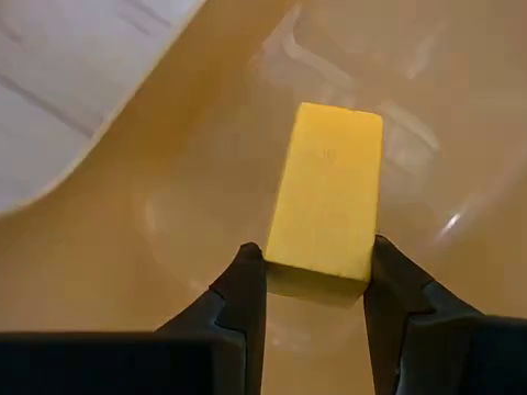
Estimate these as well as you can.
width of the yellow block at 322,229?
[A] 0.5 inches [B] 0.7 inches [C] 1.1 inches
C

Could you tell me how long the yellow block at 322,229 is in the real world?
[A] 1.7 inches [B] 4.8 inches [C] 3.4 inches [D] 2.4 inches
D

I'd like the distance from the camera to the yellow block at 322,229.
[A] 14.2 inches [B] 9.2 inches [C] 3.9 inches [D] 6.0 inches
C

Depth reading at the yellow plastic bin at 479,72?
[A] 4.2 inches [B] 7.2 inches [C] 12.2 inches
B

